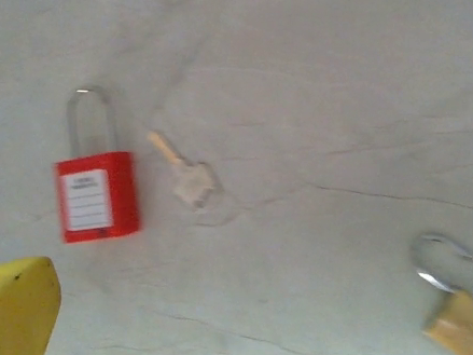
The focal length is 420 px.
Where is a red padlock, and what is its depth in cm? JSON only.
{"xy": [96, 186], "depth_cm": 22.4}
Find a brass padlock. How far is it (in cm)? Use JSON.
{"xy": [455, 326], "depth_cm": 17.9}
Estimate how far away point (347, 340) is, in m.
0.201
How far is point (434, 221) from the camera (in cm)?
19.3
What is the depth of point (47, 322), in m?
0.090
